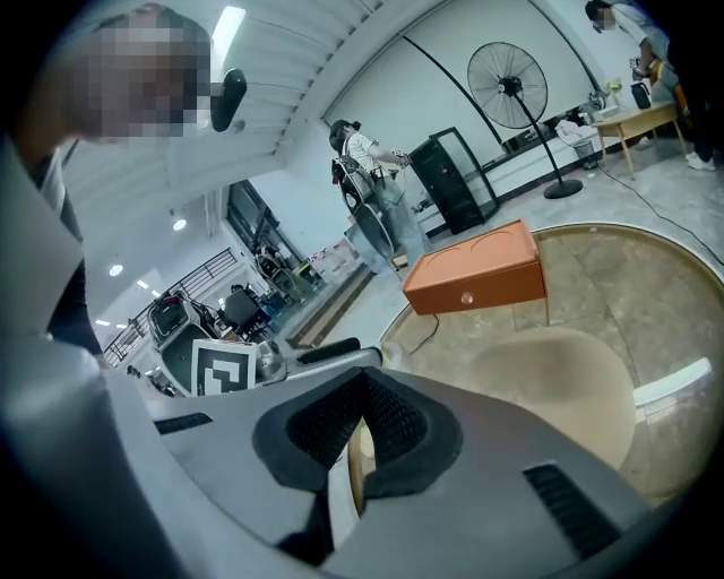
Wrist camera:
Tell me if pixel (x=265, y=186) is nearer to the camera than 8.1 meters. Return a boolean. True
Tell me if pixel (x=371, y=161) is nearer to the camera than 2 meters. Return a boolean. True
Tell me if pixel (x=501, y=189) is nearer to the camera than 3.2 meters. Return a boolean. True
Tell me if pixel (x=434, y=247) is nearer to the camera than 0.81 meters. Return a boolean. False
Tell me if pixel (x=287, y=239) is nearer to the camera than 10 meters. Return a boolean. True
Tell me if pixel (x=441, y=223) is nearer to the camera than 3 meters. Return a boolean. True
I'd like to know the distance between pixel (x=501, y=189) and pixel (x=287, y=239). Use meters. Around 4.82 meters.
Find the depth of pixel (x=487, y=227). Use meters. Around 1.46 meters.
